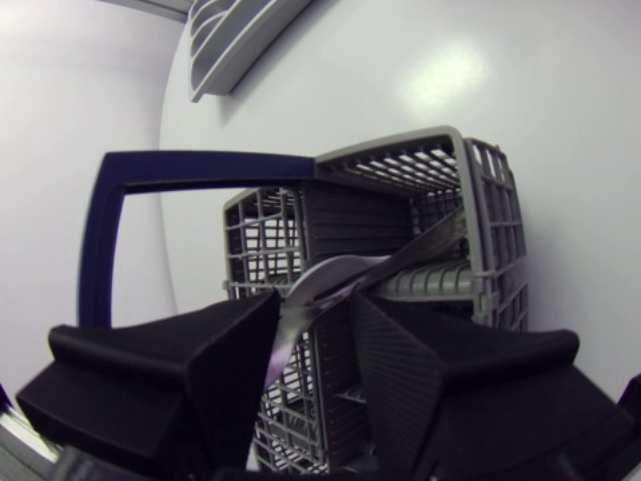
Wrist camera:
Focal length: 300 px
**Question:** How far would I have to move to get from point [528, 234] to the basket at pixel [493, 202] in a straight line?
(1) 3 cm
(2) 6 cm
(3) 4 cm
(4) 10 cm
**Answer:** 4

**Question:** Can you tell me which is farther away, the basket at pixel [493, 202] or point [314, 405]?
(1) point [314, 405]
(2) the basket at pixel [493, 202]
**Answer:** 1

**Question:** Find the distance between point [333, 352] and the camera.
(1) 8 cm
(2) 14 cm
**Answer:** 2

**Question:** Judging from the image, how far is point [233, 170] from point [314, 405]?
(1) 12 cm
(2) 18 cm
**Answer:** 1

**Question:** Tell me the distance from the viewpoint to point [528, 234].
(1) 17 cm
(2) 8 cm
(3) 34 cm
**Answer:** 1

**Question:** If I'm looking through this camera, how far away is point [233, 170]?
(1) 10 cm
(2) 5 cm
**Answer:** 1

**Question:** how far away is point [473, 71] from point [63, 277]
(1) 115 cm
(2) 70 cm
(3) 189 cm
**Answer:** 2

